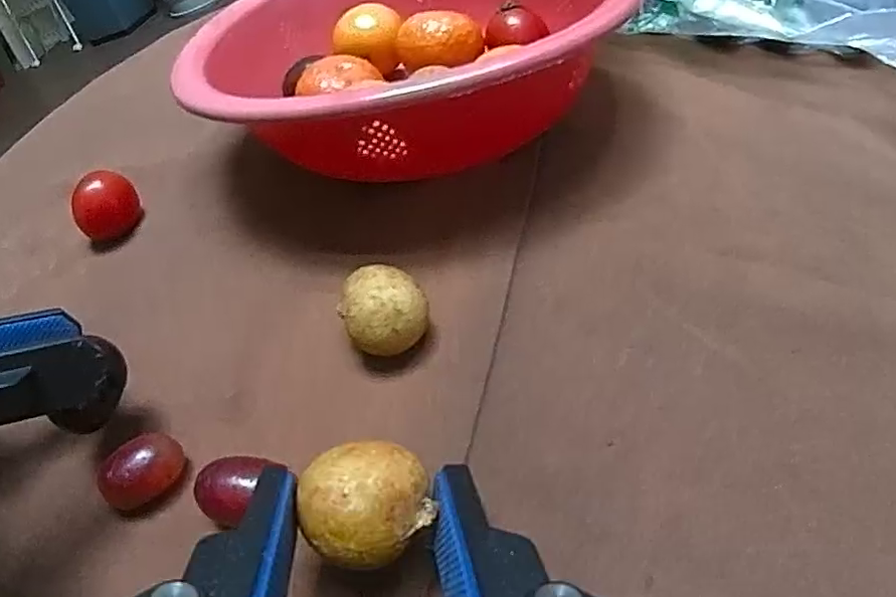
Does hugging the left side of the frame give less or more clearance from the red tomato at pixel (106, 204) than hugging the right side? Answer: less
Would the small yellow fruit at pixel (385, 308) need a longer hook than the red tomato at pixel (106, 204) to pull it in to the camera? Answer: no
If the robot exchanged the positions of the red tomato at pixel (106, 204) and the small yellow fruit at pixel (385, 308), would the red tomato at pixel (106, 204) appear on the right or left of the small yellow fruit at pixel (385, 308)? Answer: right
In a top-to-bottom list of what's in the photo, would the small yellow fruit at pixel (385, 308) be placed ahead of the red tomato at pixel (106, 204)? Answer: no
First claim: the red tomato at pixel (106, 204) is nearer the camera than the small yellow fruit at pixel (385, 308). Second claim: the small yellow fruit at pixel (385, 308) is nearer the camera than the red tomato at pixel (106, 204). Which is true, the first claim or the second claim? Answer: the second claim
